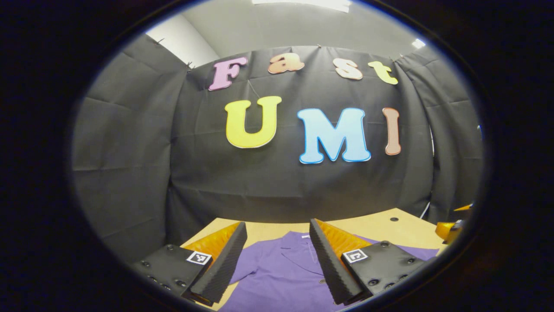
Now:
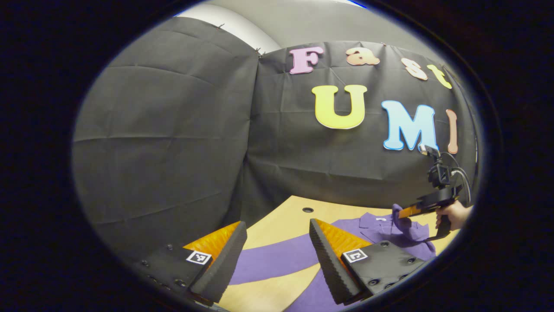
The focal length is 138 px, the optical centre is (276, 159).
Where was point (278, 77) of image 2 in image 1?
[197, 95]
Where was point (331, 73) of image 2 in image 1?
[247, 86]
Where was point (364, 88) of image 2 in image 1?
[279, 99]
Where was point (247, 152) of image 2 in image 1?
[170, 177]
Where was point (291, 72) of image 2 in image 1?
[210, 88]
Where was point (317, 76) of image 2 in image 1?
[234, 90]
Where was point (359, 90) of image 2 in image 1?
[272, 102]
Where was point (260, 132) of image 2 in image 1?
[178, 156]
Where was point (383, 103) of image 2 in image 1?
[300, 113]
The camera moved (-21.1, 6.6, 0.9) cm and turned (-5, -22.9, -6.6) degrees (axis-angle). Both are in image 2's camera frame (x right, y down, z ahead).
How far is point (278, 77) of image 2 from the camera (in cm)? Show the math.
Same point in image 1: (197, 95)
Lens distortion: too large to triangulate
Depth: about 102.1 cm
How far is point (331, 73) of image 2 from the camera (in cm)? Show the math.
Same point in image 1: (247, 86)
Lens distortion: too large to triangulate
Depth: about 79.2 cm
